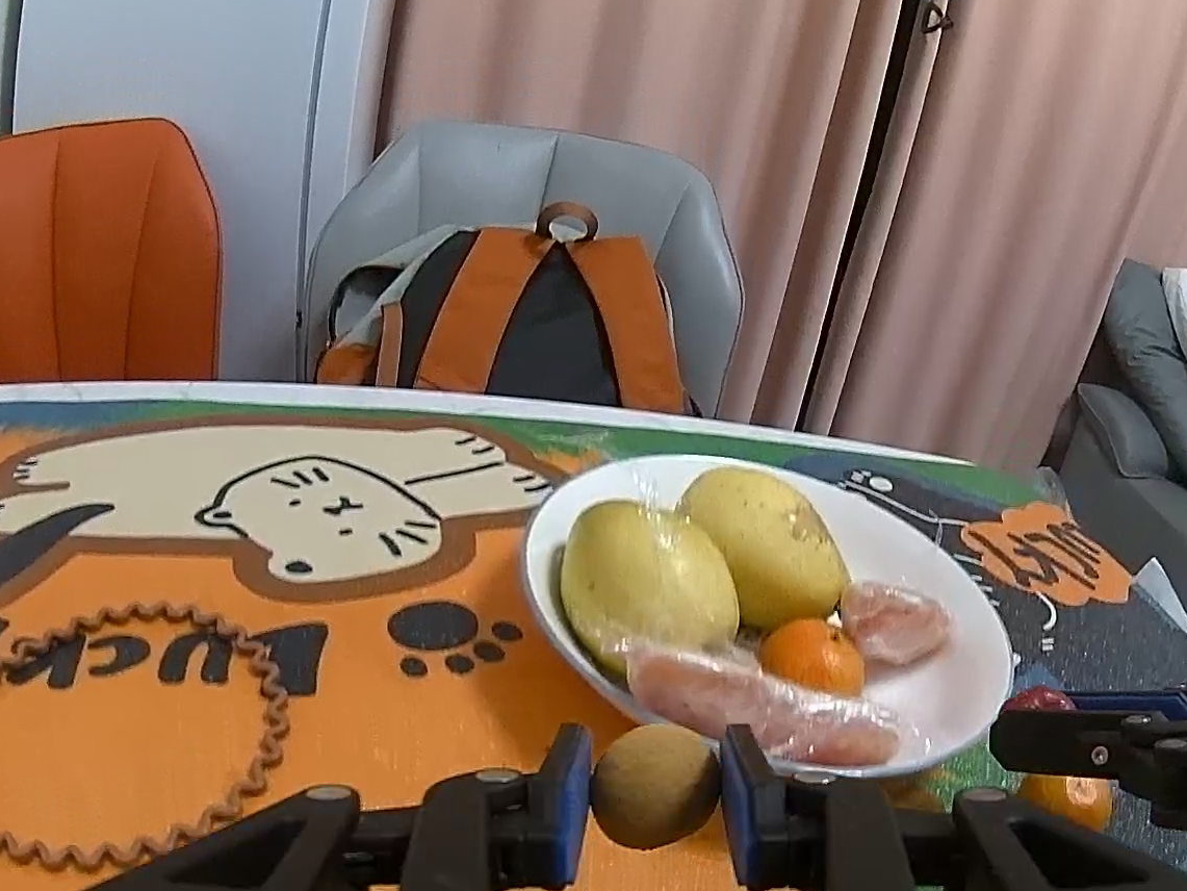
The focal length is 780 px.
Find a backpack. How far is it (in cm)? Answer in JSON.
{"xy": [548, 313], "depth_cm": 71.8}
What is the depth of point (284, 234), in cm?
89.3
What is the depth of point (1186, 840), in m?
0.275
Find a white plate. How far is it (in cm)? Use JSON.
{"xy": [953, 693], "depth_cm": 29.5}
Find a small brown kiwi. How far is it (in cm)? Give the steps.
Position in the image: (657, 773)
Endpoints: (654, 724), (654, 847)
Apparent size = 847 - 724 = 123 px
True size: about 2.2 cm
Depth = focal length * true size / apparent size = 780 * 2.2 / 123 = 14.0 cm
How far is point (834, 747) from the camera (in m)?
0.236
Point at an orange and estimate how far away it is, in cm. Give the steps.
Position in the image: (808, 652)
Endpoints: (764, 638), (864, 668)
Apparent size = sqrt((864 - 764)^2 + (668 - 638)^2) = 104 px
True size: about 3.9 cm
Depth = focal length * true size / apparent size = 780 * 3.9 / 104 = 29.2 cm
